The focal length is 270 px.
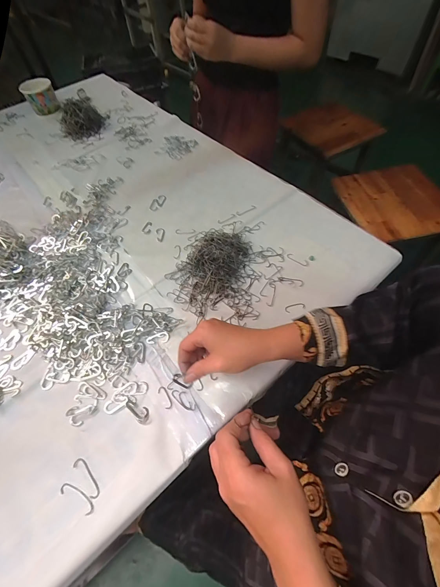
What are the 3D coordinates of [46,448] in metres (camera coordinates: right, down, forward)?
(-0.241, 0.215, 0.370)

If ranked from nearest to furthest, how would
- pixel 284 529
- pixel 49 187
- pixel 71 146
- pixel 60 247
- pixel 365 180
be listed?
pixel 284 529, pixel 60 247, pixel 49 187, pixel 71 146, pixel 365 180

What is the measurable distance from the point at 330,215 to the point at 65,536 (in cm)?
67.0

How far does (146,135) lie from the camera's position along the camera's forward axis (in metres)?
0.767

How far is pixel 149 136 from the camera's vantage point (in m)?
0.765

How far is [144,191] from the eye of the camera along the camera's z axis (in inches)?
25.64

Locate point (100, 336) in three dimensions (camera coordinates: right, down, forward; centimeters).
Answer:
(-19.6, 7.0, 43.5)

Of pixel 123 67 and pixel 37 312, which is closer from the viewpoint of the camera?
pixel 37 312

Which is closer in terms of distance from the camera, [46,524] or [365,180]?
[46,524]

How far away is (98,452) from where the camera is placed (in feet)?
1.192

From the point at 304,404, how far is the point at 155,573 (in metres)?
0.974

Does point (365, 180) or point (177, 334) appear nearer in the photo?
point (177, 334)

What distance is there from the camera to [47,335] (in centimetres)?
44.3

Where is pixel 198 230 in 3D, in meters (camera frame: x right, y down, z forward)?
(-0.046, -0.136, 0.568)

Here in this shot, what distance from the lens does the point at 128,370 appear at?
16.35 inches

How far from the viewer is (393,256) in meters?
0.516

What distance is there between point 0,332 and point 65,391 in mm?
178

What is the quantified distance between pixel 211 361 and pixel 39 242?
0.493 m

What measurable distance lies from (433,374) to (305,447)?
262 millimetres

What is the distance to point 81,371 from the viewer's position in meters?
0.418

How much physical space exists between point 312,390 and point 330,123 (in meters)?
1.114

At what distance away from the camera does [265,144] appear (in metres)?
0.951

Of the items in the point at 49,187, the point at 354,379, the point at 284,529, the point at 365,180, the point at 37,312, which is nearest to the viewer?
the point at 284,529
